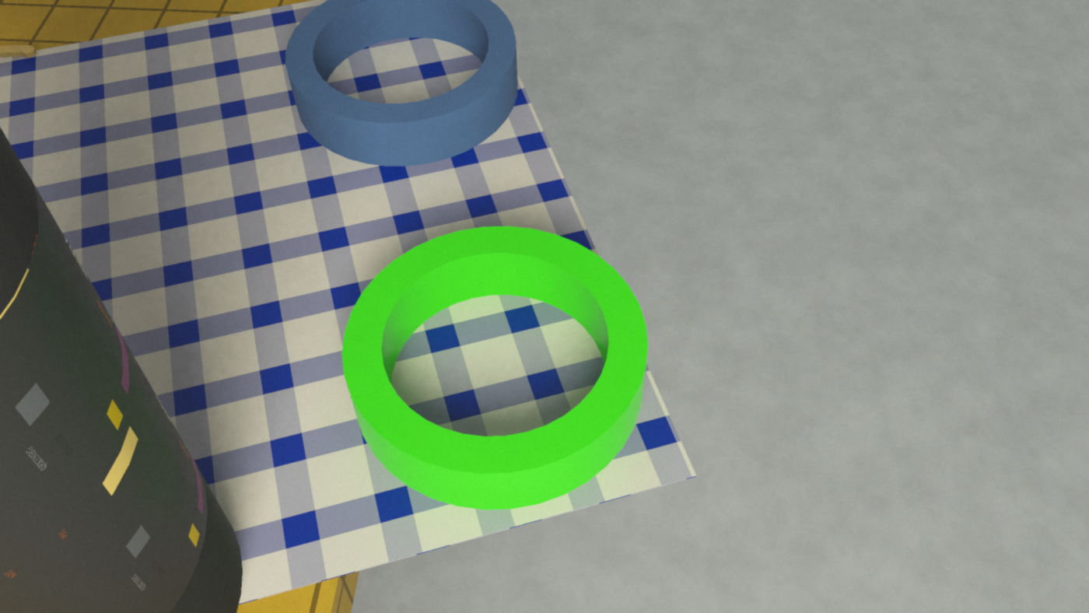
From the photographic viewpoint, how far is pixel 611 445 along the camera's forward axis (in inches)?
12.68

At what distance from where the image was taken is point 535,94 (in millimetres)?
1847

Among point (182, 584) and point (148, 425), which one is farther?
point (182, 584)

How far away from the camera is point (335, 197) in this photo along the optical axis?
409mm

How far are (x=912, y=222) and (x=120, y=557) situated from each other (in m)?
1.58

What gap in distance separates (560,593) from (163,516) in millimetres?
1060

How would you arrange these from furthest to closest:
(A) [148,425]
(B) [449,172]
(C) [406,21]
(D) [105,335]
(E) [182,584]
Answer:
(C) [406,21] → (B) [449,172] → (E) [182,584] → (A) [148,425] → (D) [105,335]

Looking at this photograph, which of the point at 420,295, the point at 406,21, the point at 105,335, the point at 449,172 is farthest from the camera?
the point at 406,21

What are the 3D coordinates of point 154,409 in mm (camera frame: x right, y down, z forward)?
(-96, 25, 245)

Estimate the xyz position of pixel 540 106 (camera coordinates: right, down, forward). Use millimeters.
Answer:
(-8, -366, 1825)

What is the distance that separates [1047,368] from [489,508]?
1363mm

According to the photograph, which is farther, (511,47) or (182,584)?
(511,47)

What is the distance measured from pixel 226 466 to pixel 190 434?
1.9 centimetres

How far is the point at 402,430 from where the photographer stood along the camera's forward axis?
31.2cm

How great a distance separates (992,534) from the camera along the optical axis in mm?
1296

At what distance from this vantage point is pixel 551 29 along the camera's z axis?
196.6cm

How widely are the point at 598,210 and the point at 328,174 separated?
1.26 m

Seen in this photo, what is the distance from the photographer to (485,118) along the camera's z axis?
0.42m

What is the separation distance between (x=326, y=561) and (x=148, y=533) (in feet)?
0.26

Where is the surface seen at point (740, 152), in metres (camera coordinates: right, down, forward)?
(0.344, -0.271, 1.745)

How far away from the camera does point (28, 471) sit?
194 mm

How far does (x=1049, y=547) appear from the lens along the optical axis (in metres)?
1.28

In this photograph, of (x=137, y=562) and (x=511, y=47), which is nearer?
(x=137, y=562)
